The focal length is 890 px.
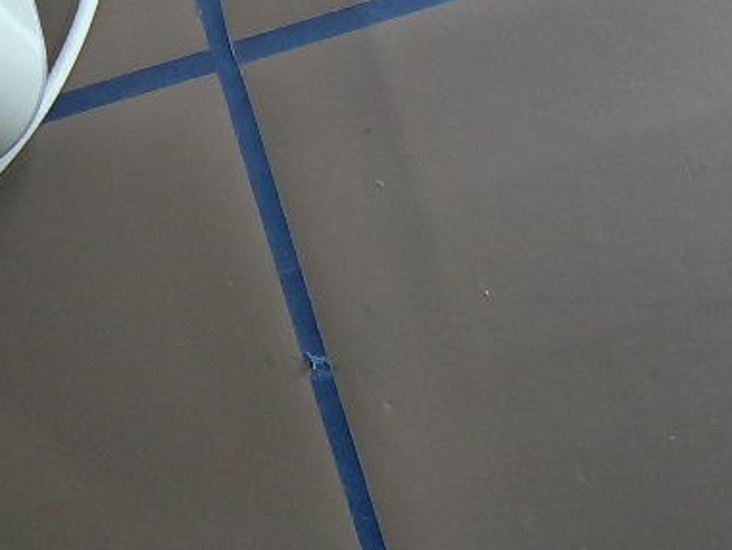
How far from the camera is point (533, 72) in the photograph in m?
0.348

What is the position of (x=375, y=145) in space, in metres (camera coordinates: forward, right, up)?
(0.347, 0.004, 0.050)

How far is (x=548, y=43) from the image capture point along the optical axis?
349mm

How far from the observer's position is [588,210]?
346mm

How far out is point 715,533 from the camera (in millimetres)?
342

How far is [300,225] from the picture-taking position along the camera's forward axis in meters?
0.346

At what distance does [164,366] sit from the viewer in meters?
0.344

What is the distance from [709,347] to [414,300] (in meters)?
0.116

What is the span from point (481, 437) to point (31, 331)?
178mm

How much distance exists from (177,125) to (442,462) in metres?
0.166

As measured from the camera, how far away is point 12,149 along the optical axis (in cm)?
33.9

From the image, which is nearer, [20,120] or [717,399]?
[20,120]

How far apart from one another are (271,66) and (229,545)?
185 millimetres

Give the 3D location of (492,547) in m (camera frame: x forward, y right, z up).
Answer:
(0.342, 0.049, -0.105)

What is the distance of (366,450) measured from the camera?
344mm

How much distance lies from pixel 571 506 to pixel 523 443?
0.031m

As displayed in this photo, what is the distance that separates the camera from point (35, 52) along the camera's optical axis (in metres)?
0.319

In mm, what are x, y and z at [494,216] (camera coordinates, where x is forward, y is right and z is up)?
(346, 50, 23)

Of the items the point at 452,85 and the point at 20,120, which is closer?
the point at 20,120

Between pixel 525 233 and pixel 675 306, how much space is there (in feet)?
0.211
